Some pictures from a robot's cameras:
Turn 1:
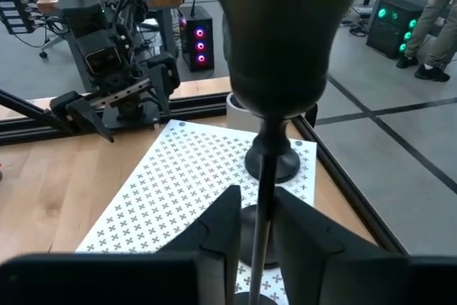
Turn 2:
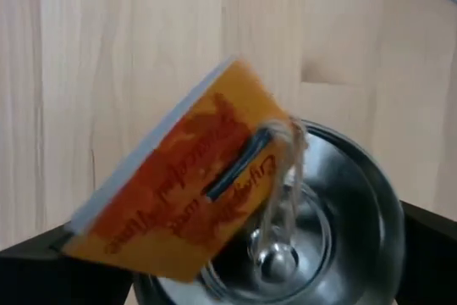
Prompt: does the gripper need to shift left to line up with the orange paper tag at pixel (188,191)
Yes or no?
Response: Yes

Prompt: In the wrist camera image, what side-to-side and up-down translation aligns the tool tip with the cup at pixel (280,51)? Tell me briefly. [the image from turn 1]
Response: Shift 0.002 m right and 0.055 m up.

